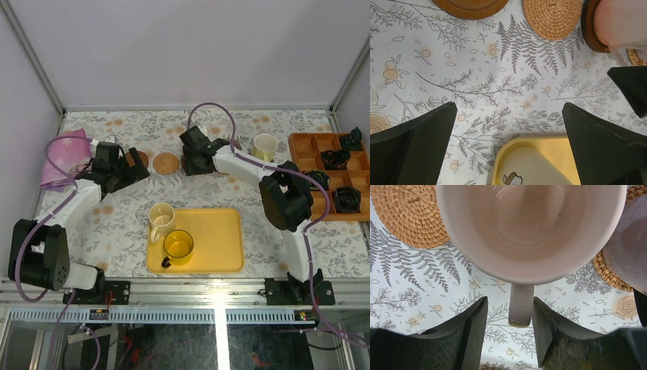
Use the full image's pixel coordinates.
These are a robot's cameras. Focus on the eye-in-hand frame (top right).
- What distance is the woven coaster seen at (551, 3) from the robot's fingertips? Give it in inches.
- 6.7 inches
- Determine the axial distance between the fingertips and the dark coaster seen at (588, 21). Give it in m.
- 0.164 metres
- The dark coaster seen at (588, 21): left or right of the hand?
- right
